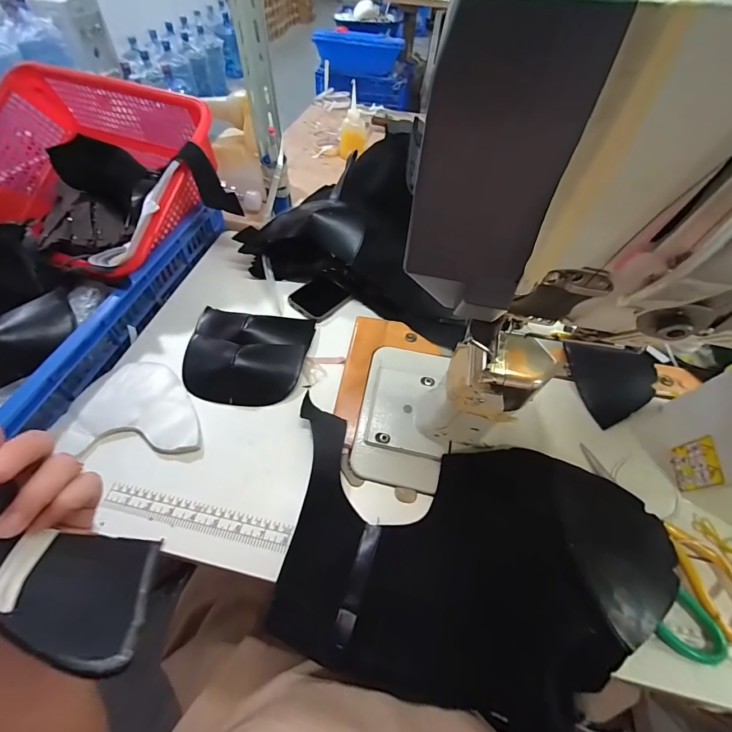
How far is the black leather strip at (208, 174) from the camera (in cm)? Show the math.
Edges: (187, 142), (243, 216)
Real size ~ 14.9 cm
Size in the image = sqrt((243 - 187)**2 + (216 - 142)**2) = 93 px
Focal length ~ 360 px
Distance = focal length * real size / size in the image = 360 * 14.9 / 93 = 57.7 cm
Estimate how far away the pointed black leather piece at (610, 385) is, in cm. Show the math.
Edges: (569, 376), (657, 376)
Real size ~ 11.3 cm
Size in the image = 657 - 569 = 88 px
Distance = focal length * real size / size in the image = 360 * 11.3 / 88 = 46.2 cm
